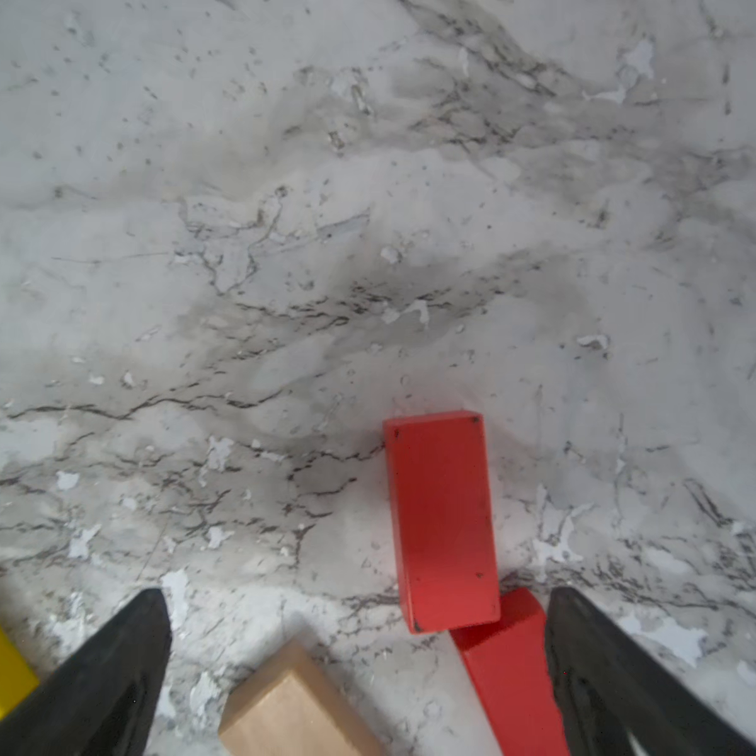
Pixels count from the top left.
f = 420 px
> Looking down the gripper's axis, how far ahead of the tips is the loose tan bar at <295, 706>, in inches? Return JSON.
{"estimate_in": 0.4}
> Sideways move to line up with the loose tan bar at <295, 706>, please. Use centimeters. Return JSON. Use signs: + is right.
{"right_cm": -1.6}
